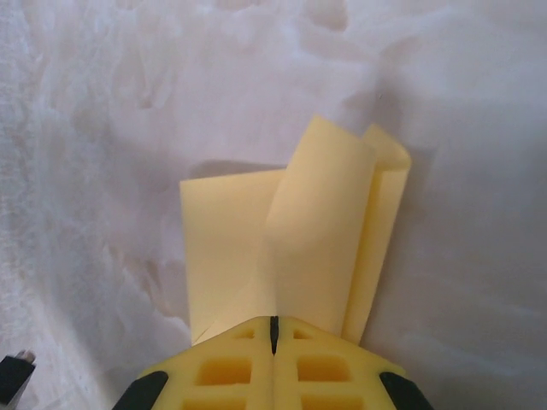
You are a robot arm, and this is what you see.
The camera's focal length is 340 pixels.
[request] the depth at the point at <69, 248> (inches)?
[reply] 8.1
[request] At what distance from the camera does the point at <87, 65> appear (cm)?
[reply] 17.1
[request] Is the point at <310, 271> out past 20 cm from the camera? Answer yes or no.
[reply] no
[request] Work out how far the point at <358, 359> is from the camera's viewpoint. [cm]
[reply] 6.8
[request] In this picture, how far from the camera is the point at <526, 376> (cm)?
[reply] 6.1
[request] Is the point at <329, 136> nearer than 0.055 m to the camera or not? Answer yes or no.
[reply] no
